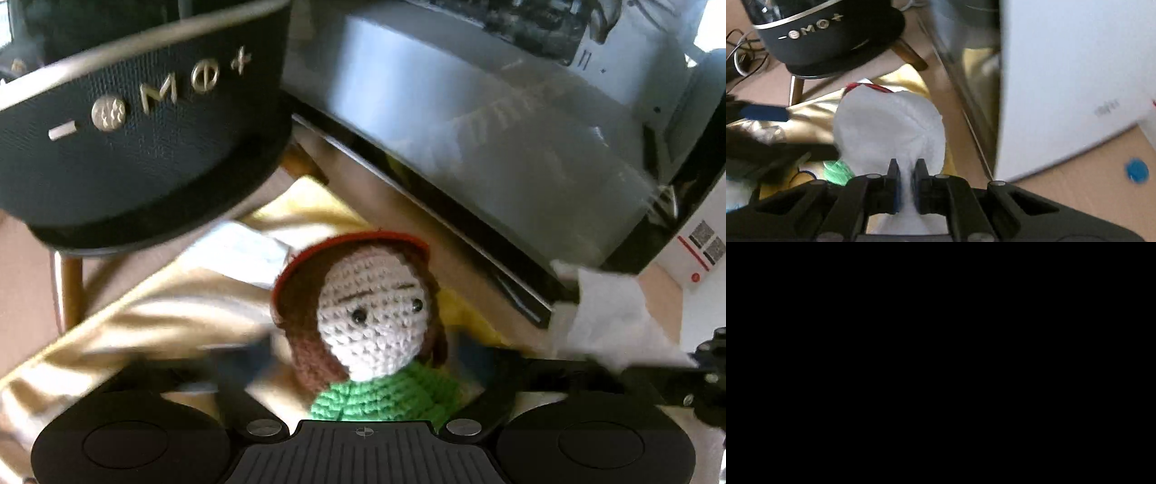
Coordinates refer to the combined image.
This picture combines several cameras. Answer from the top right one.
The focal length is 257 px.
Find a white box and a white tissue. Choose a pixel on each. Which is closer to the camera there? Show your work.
White box: pixel (1077, 11), depth ≈ 9.2 cm
White tissue: pixel (888, 127), depth ≈ 14.3 cm
Comparison: 9.2 < 14.3
Closer to the camera: white box
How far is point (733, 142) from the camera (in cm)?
12.3
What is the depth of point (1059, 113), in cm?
14.2
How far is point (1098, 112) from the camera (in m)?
0.153
